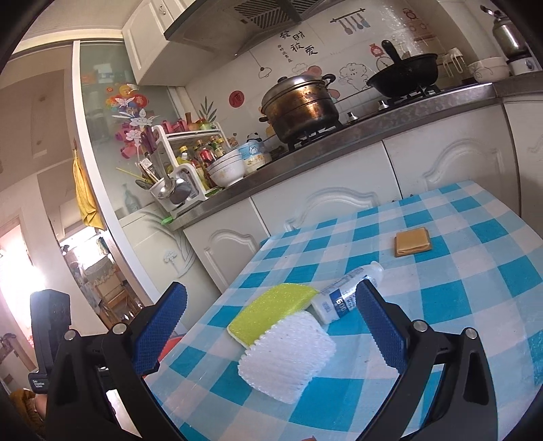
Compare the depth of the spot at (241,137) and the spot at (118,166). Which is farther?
spot at (241,137)
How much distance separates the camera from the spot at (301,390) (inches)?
6
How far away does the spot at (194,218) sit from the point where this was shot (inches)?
30
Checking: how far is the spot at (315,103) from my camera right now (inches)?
24
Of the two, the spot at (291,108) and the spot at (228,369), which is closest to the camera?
spot at (228,369)
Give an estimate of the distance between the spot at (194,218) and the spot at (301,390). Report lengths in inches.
28
